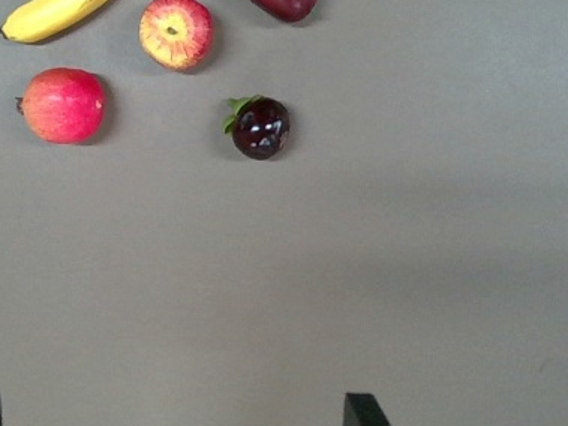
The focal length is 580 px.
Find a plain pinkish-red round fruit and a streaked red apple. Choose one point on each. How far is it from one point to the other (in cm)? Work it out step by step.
Plain pinkish-red round fruit: at (62, 102), depth ≈ 55.6 cm
Streaked red apple: at (176, 32), depth ≈ 54.2 cm
Offset across the image ≈ 12.7 cm
Depth offset = 55.6 - 54.2 = 1.4 cm
Total distance = √(offset across the image² + depth offset²) = √(12.7² + 1.4²) = 12.8 cm
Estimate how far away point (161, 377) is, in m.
0.669
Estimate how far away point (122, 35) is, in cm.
60.6
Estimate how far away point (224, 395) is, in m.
0.667
